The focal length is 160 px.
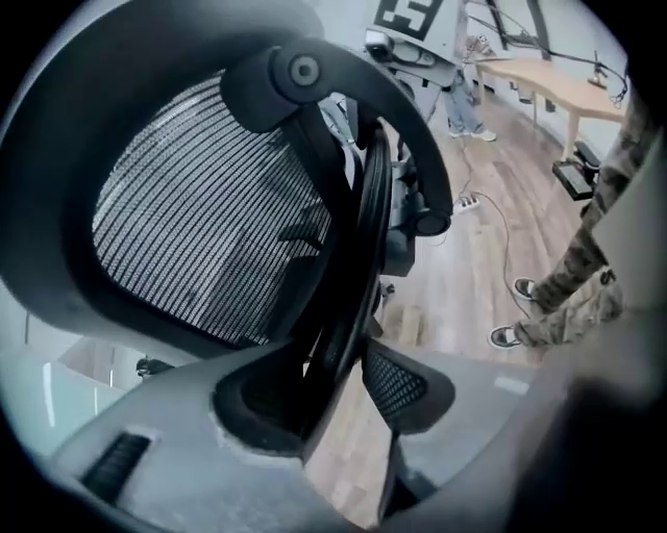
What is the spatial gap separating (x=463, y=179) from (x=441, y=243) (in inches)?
24.15

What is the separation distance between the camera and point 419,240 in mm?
979

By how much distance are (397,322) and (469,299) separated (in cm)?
41.6

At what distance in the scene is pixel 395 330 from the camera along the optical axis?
835mm

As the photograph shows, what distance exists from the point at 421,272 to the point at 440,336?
389mm

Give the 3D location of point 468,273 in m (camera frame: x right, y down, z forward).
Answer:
(0.751, 0.043, 0.715)

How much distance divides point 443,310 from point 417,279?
240 millimetres

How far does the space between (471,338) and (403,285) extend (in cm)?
48.0

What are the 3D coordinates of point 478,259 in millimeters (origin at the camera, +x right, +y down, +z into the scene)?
(825, -33, 702)

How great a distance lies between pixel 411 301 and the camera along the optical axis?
85.6cm

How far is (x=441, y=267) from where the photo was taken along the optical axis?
826 millimetres

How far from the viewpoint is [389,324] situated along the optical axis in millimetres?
873

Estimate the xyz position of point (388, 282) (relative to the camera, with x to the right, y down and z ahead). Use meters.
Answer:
(0.361, 0.112, 0.996)

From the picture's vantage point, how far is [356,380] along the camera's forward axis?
814 millimetres

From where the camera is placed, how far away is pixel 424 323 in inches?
29.83

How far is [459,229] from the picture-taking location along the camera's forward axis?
835mm

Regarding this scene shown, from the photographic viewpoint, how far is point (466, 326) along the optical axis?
0.624 metres
